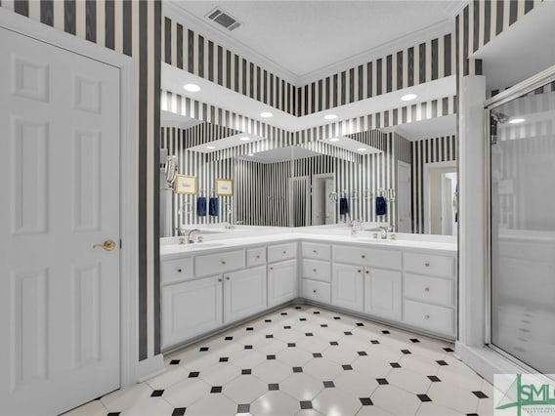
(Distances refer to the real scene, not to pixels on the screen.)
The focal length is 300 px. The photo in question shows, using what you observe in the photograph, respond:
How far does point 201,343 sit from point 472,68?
10.6 ft

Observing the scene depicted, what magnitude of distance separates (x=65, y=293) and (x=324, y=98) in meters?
3.18

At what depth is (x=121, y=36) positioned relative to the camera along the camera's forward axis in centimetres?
202

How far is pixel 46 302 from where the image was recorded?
1712mm

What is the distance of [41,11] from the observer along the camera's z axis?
1.70 m

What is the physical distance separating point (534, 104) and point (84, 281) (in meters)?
3.18

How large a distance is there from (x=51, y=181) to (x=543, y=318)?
3.25 metres

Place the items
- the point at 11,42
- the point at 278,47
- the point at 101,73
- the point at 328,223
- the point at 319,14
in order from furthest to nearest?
the point at 328,223, the point at 278,47, the point at 319,14, the point at 101,73, the point at 11,42

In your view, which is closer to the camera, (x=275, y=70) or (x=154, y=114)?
(x=154, y=114)

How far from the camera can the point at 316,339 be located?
274 centimetres

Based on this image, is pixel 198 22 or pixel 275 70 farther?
pixel 275 70

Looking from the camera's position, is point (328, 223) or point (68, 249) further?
point (328, 223)

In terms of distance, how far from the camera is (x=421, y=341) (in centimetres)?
268

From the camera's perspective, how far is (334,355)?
242 cm

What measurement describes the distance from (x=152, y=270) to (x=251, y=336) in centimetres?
119

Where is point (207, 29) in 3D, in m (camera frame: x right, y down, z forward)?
(-0.66, -1.68, 2.82)

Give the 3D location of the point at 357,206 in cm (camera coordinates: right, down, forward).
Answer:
(104, -2, 388)

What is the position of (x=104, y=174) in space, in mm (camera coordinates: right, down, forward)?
(-1115, -217, 1934)

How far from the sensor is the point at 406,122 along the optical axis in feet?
11.2

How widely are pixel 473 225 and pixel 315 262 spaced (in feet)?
5.70

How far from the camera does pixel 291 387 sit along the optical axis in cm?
201

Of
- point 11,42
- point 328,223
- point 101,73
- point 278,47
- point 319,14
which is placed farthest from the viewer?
point 328,223

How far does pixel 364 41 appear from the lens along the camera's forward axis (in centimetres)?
299
